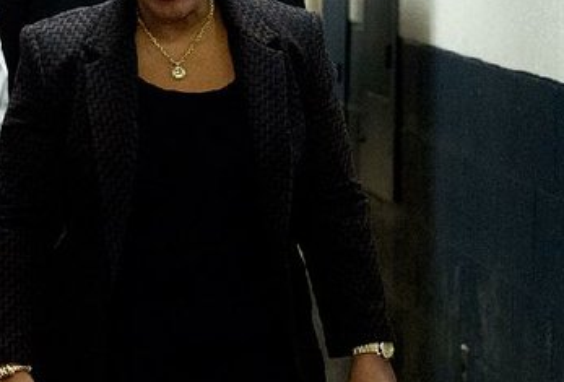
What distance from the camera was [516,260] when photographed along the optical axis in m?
4.48

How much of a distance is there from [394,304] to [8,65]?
55.5 inches

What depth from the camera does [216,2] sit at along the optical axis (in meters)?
3.20

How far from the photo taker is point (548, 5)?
13.9 feet

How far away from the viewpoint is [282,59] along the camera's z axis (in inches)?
122

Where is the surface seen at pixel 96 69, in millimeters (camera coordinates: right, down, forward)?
(-271, -178, 3043)

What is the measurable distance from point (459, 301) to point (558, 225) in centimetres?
79

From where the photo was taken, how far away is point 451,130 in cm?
493

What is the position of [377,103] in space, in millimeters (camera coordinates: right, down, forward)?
(255, -234, 5581)

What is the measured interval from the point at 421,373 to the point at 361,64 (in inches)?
36.9

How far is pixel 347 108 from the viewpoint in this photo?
19.6ft

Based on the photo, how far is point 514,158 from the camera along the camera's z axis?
4.45 metres

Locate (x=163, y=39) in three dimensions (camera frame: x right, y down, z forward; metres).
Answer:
(-0.18, -0.23, 3.14)

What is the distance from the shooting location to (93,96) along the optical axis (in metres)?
3.02

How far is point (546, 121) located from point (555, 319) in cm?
40

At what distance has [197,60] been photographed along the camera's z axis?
3.12m
